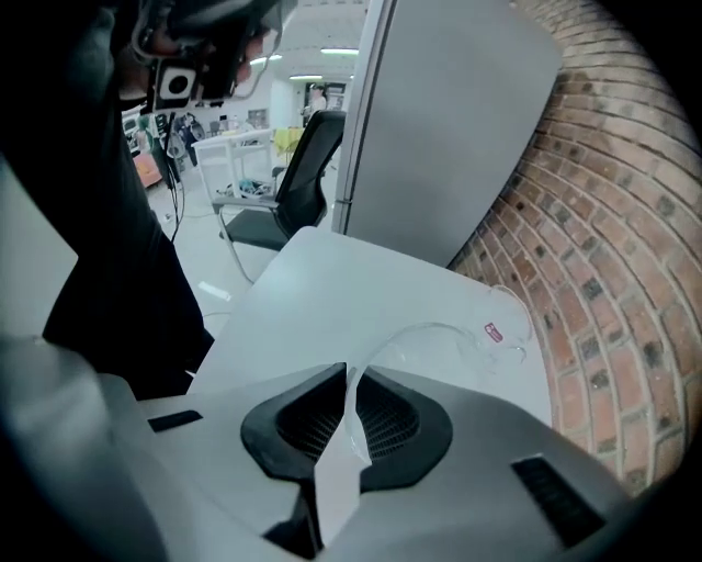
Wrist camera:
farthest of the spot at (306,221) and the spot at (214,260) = spot at (214,260)
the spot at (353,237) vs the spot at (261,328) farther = spot at (353,237)
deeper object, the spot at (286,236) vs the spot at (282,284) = spot at (286,236)
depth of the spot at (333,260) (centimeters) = 29.4
